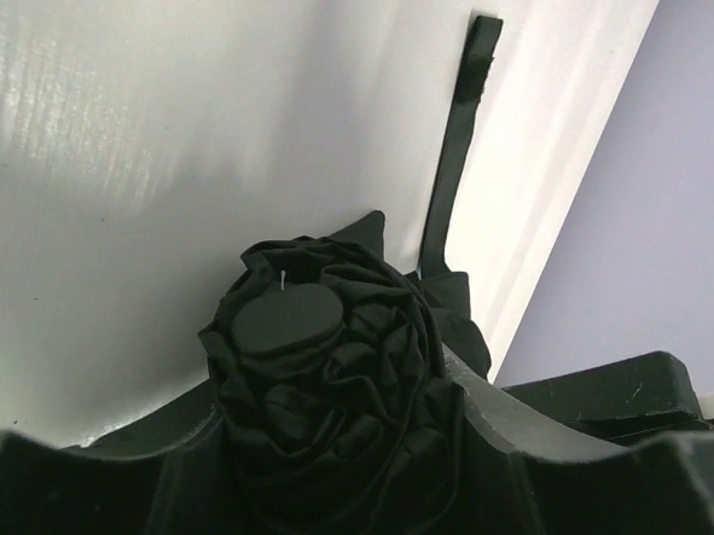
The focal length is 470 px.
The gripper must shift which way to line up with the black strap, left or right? Right.
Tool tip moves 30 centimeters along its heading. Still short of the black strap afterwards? Nope.
